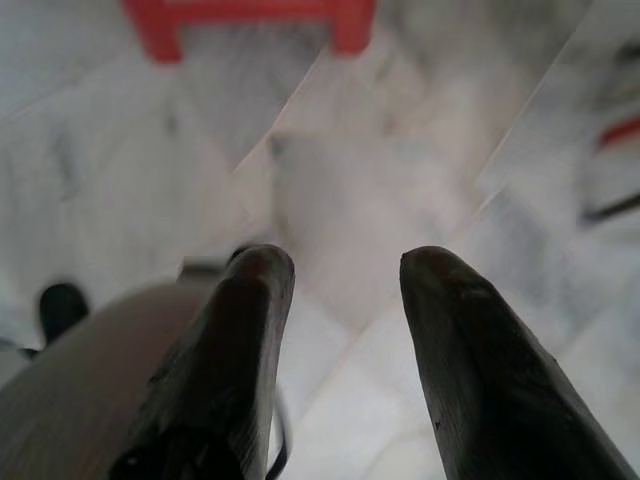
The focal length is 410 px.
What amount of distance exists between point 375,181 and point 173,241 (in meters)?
0.324

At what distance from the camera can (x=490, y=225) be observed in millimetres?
637

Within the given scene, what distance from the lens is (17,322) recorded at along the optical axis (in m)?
0.612

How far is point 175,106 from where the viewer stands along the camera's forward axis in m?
0.602

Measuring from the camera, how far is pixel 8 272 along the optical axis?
0.607 m

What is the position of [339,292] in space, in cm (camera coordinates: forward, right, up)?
(63.3, 3.3, -8.8)

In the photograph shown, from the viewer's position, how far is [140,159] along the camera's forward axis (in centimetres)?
60.5

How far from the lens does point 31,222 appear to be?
0.605 meters

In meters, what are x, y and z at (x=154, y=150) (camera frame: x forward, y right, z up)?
(0.605, -0.247, 0.129)

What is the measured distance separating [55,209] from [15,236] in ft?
0.238

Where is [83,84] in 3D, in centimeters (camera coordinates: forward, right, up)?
(59.5, -34.9, 22.5)

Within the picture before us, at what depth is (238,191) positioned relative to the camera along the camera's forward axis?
61.5 centimetres

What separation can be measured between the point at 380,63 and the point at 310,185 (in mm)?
215

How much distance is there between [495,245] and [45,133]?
0.710 metres

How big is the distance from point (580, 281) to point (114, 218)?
74.1 cm

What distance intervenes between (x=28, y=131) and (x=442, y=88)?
628 mm

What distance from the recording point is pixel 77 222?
1.991 feet

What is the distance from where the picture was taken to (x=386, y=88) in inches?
24.27
